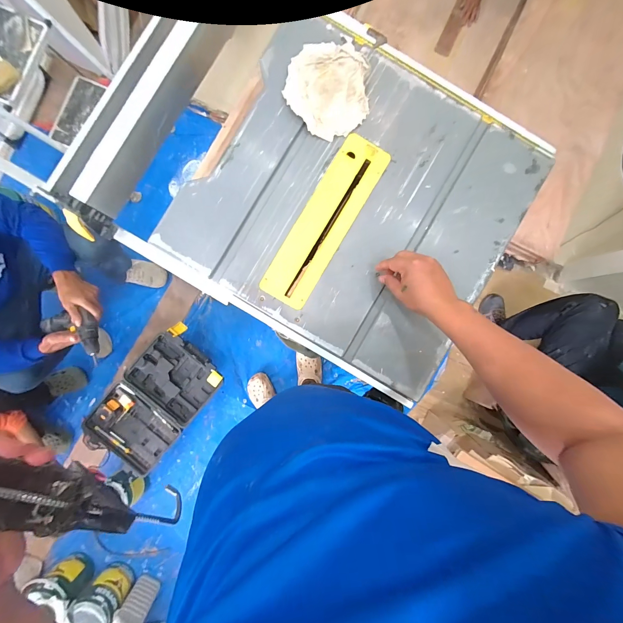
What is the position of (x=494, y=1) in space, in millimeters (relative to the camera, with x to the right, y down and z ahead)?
(842, -1430, 1363)

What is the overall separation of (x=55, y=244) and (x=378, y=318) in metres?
1.052

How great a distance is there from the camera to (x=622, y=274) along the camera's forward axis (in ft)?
4.453

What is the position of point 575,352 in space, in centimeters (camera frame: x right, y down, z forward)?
(87.9, 13.9, 96.7)

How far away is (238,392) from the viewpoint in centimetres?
140.1

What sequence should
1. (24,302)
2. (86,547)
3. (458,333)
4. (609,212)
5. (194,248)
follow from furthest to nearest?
(609,212) > (86,547) > (24,302) > (194,248) > (458,333)

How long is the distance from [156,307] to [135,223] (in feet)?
1.370

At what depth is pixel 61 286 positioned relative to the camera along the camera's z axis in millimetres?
828

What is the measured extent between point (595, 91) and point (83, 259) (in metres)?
2.009

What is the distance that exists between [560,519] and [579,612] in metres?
0.062

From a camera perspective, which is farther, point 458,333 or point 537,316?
point 537,316

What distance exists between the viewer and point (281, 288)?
55.8cm

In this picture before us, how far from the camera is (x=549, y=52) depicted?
4.409 feet

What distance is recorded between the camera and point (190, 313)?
1.382 meters

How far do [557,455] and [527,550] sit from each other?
0.255 metres

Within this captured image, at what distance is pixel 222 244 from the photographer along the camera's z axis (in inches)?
21.91

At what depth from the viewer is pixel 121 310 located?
1333 millimetres

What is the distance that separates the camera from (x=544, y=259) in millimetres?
1326

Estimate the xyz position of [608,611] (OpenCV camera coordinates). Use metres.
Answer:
(0.121, 0.123, 0.117)

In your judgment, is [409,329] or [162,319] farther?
[162,319]

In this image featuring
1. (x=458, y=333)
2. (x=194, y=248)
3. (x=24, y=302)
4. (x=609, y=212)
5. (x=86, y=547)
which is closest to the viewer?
(x=458, y=333)

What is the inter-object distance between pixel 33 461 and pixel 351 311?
18.48 inches

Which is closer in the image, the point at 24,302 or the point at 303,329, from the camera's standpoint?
the point at 303,329
